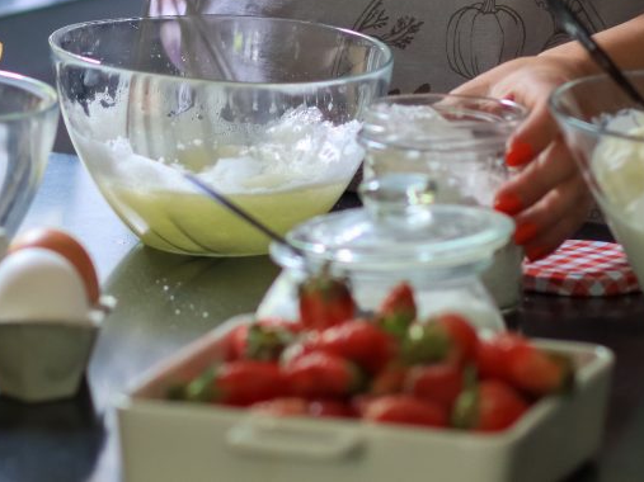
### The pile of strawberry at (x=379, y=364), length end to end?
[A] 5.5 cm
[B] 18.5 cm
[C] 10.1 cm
B

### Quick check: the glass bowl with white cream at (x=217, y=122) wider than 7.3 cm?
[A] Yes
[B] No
A

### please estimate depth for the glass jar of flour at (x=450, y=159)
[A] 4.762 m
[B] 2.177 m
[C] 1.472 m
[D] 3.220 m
C

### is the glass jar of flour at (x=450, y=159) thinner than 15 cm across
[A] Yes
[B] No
A

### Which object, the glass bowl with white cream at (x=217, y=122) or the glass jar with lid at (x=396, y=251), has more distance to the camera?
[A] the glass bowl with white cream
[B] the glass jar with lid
A

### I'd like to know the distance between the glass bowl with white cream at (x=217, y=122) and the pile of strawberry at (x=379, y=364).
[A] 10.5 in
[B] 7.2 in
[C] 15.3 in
C

